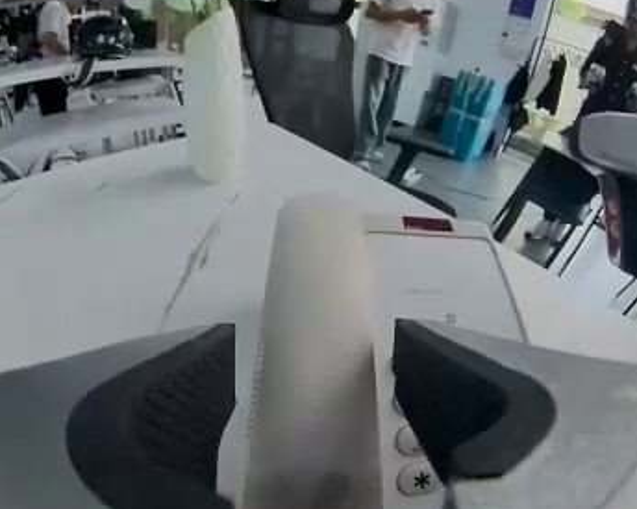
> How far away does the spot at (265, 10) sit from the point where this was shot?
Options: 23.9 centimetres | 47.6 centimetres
47.6 centimetres
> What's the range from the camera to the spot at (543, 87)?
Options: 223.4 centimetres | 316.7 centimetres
223.4 centimetres
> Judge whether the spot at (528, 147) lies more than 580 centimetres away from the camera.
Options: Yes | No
No
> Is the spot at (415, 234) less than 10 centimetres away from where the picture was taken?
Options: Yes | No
No
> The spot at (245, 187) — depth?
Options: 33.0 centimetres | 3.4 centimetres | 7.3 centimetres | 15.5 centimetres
33.0 centimetres
